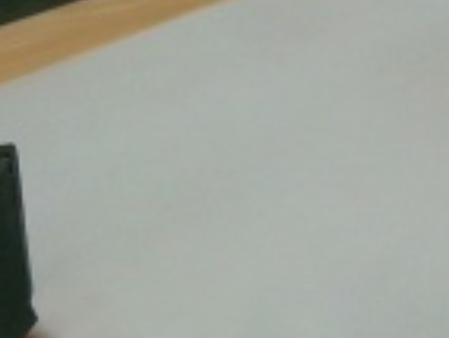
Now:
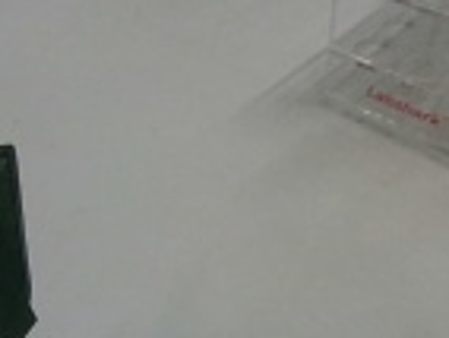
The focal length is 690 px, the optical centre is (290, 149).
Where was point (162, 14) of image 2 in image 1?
[435, 80]
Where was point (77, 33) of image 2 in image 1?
[363, 91]
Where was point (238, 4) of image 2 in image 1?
out of view
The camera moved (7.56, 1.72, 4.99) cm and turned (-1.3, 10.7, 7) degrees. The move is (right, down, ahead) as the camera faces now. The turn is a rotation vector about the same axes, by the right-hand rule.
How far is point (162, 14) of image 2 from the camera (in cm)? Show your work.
In image 1: (435, 80)
Lens distortion: small
Corrected for the turn = (435, 80) rotated by (1.3, -10.7, -7) degrees = (294, 57)
Parallax in x = 294 - 162 = 132 px
Pixels from centre = 294 - 290 = 4 px
Depth = (focal length * move right - pixels from centre * move ahead) / parallax = (690 * 7.56 - 4 * 4.99) / 132 = (5216.4 - 19.96) / 132 = 5196.44 / 132 = 39.4 cm
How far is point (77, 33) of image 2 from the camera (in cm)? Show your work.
In image 1: (363, 91)
Lens distortion: small
Corrected for the turn = (363, 91) rotated by (1.3, -10.7, -7) degrees = (225, 75)
Parallax in x = 225 - 77 = 148 px
Pixels from centre = 225 - 290 = -65 px
Depth = (focal length * move right - pixels from centre * move ahead) / parallax = (690 * 7.56 - (-65) * 4.99) / 148 = (5216.4 - (-324.35)) / 148 = 5540.75 / 148 = 37.4 cm
